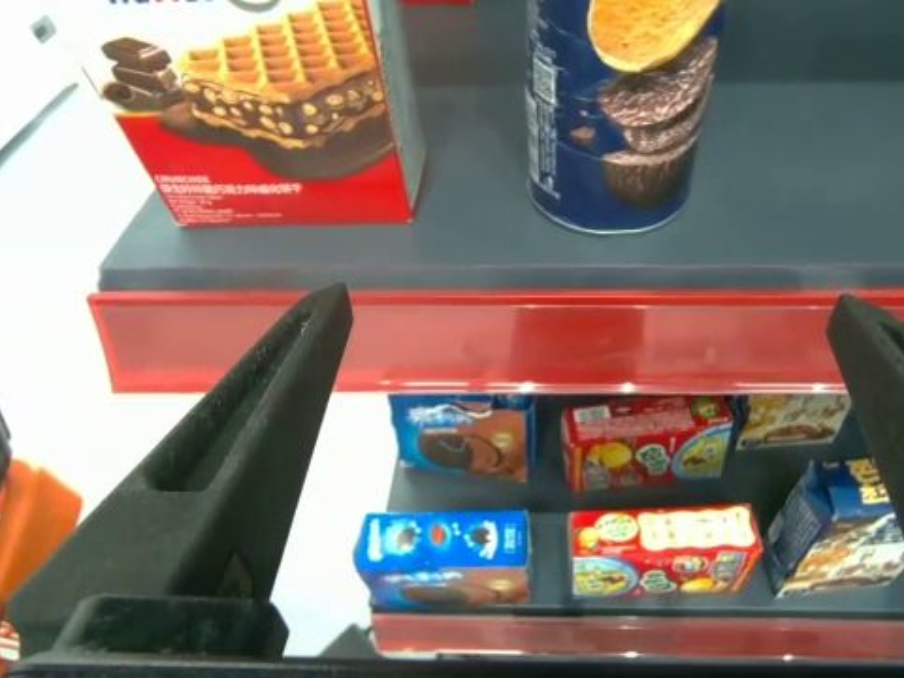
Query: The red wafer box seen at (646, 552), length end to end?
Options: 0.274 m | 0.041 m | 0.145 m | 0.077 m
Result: 0.145 m
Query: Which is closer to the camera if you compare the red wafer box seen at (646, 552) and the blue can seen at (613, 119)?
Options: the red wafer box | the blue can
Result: the blue can
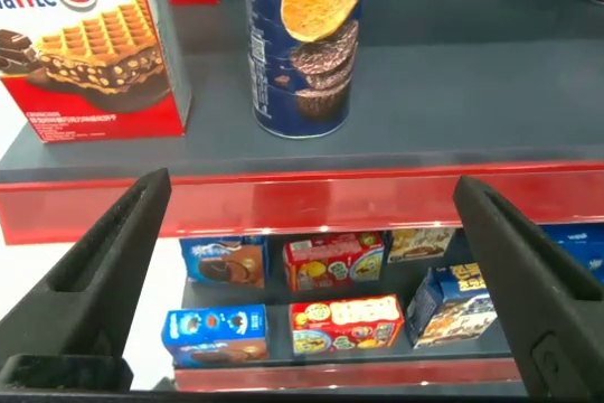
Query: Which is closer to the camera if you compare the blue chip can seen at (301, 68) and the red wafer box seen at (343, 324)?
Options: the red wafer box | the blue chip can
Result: the blue chip can
